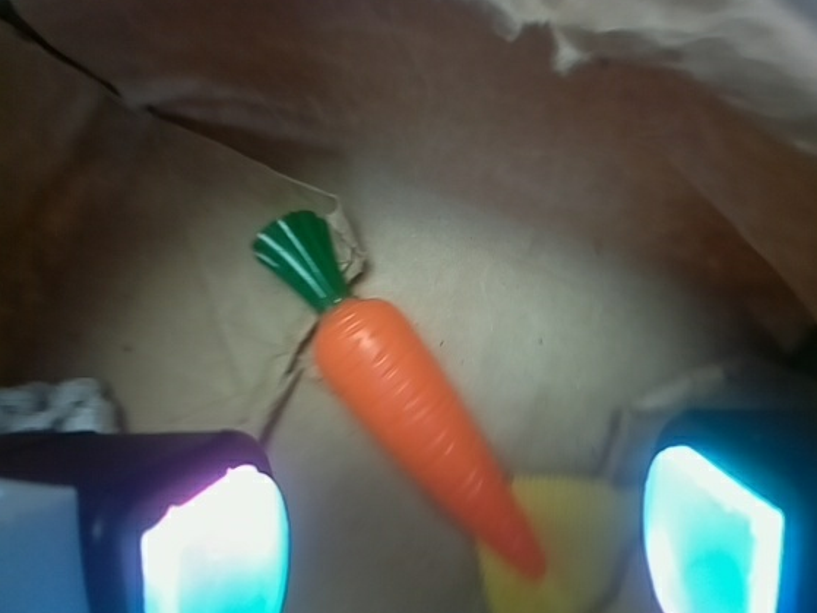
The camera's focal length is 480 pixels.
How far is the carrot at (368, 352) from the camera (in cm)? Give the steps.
Actual size ≈ 12.8 cm
Endpoints: (271, 223), (536, 577)
Apparent size = √((536 − 271)² + (577 − 223)²) = 442 px
Distance from the camera = focal length × actual size ÷ apparent size = 480 × 12.8 ÷ 442 = 13.9 cm
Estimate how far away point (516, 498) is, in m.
0.144
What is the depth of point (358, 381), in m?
0.134
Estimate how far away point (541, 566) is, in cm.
13.8
